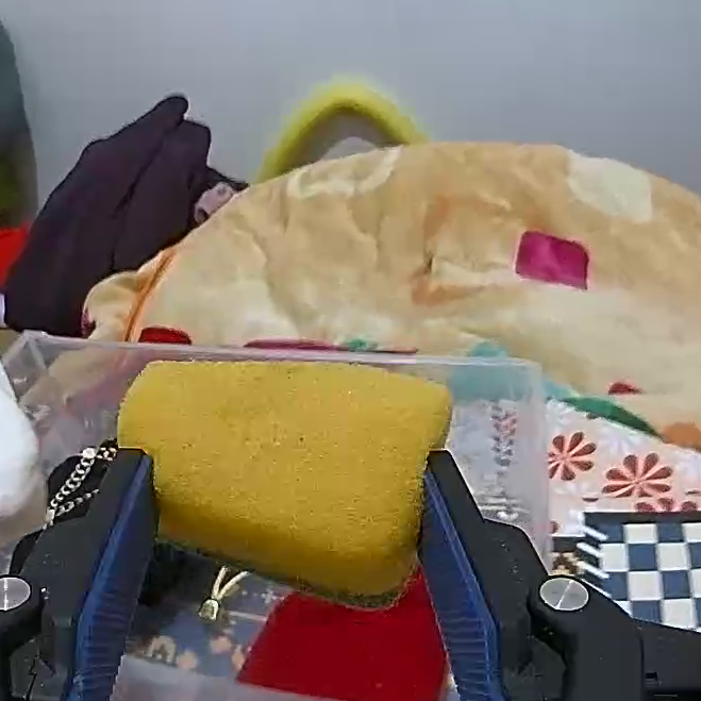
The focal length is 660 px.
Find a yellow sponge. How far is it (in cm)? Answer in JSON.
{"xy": [287, 470], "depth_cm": 11.5}
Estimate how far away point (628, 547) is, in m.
0.252
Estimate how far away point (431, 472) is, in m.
0.108
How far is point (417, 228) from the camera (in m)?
0.761
